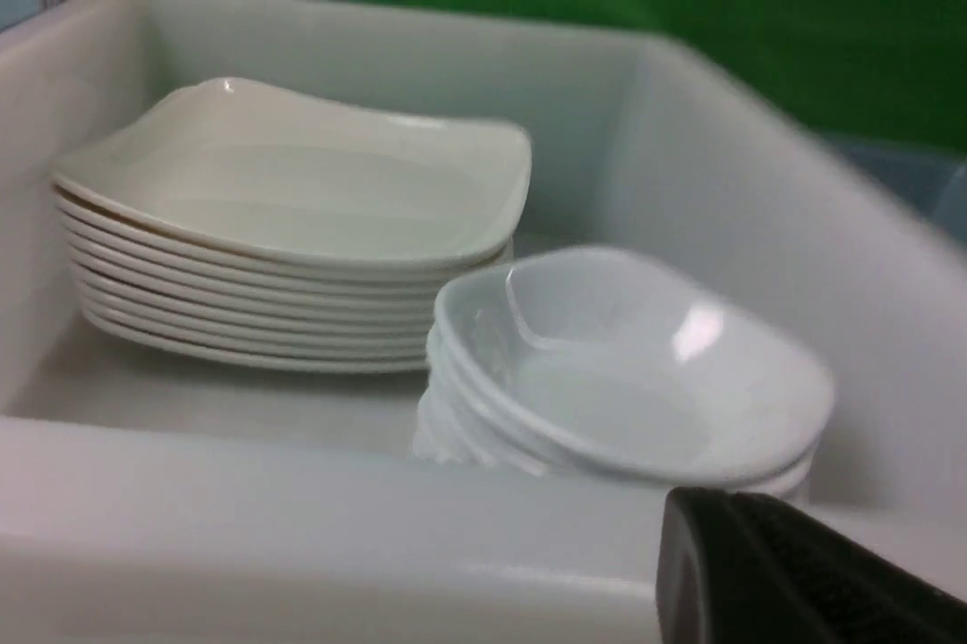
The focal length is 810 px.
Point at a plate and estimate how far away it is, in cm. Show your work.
Location: (283, 175)
Edges: (98, 142), (520, 212)
Size in the image = √((520 - 98)² + (212 - 142)²) = 428 px
Real size ≈ 23.6 cm
Distance = focal length × real size / size in the image = 810 × 23.6 / 428 = 44.7 cm
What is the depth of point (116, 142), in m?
0.455
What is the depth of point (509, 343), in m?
0.305
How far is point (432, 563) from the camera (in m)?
0.136
